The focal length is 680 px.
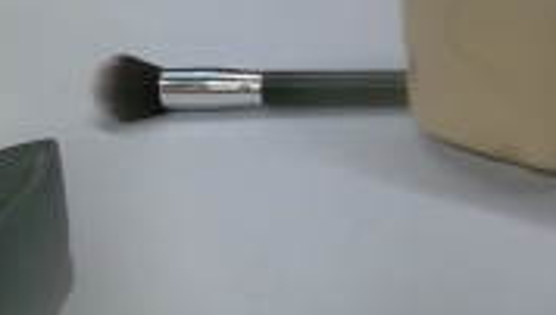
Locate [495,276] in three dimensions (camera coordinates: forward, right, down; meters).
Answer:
(0.224, 0.073, 0.040)

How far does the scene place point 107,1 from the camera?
1.564 ft

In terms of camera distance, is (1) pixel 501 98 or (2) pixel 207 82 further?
(2) pixel 207 82

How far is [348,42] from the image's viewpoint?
37.4 centimetres

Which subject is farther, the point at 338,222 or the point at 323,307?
the point at 338,222

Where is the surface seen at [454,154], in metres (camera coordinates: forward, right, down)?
(0.280, 0.074, -0.001)

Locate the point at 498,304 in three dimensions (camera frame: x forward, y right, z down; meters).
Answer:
(0.215, 0.071, 0.047)

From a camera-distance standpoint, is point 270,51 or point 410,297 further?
point 270,51

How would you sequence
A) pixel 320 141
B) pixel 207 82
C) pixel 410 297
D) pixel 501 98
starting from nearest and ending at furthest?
pixel 410 297
pixel 501 98
pixel 320 141
pixel 207 82

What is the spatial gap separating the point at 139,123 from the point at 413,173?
0.14m

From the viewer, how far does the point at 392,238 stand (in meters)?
0.25

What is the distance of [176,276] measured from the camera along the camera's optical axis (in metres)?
0.25

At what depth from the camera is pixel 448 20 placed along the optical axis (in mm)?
240

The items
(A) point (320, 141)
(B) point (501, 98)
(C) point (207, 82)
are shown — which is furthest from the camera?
(C) point (207, 82)

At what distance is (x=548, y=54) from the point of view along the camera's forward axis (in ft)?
0.73

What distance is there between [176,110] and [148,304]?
0.13 meters

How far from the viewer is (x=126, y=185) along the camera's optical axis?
300mm

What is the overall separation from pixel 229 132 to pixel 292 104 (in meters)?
0.03

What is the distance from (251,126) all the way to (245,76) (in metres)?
0.03

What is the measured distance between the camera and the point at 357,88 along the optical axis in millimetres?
313

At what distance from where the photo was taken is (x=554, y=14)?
213mm

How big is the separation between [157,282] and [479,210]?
121 mm

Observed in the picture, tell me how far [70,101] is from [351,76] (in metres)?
0.15
